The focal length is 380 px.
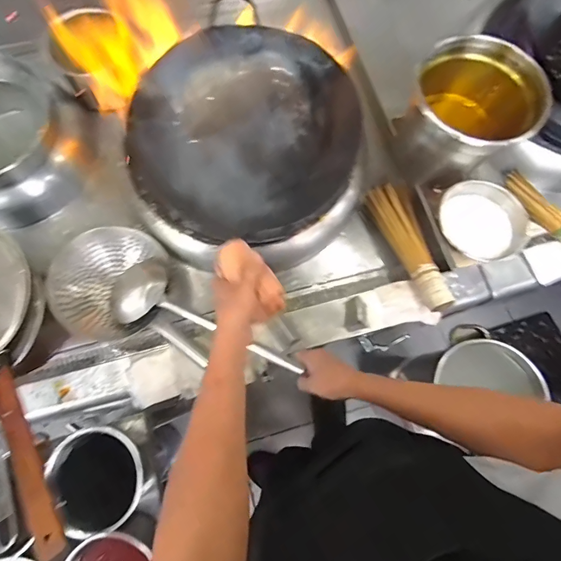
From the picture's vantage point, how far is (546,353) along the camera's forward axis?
1.63 m

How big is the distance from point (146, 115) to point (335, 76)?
14.77 inches

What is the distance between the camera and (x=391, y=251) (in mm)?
846

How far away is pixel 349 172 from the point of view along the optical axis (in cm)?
80.3

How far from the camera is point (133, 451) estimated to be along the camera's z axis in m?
0.61

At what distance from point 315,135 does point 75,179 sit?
1.991 ft

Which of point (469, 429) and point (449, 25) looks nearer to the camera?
point (469, 429)

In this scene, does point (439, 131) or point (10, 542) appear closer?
point (10, 542)

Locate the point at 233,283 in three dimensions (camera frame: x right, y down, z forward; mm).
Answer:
(-72, 4, 564)

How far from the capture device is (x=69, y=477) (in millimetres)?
670

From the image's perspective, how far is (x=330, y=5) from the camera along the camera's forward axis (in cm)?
107.1

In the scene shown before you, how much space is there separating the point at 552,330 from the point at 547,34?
117.4cm

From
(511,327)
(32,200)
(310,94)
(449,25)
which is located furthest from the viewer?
(511,327)

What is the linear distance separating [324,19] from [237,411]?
3.746 ft

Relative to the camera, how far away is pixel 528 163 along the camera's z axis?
2.925 ft

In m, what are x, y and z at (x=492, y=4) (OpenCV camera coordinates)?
(0.582, -0.764, 1.079)

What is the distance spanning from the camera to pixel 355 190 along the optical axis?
0.86m

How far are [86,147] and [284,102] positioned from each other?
0.51 meters

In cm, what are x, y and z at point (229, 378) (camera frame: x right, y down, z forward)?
(-6.4, 12.0, 46.0)

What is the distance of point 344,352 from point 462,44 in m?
1.11

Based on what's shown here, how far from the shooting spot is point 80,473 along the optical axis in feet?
2.28

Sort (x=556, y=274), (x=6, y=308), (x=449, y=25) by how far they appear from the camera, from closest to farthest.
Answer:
(x=6, y=308), (x=449, y=25), (x=556, y=274)

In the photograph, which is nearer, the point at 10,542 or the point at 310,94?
the point at 10,542
